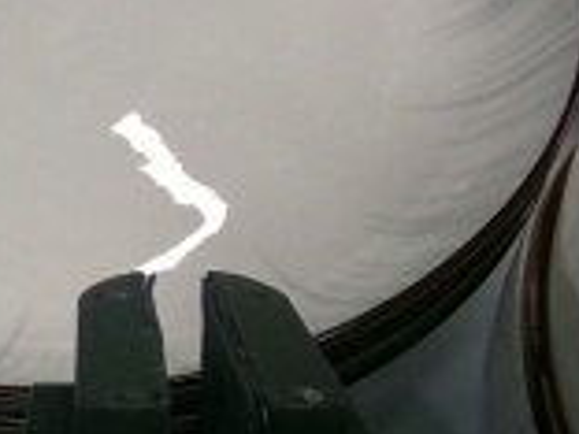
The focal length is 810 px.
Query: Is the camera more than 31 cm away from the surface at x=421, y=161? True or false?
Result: false
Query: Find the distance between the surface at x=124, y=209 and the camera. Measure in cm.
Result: approx. 16.2 cm
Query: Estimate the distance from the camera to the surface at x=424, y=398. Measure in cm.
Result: approx. 15.8 cm
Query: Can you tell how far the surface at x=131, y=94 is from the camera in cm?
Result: approx. 18.0 cm
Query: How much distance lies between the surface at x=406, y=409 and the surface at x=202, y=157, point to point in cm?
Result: approx. 6.4 cm
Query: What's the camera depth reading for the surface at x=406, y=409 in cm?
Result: approx. 15.6 cm
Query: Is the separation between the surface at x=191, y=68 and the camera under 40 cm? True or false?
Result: true
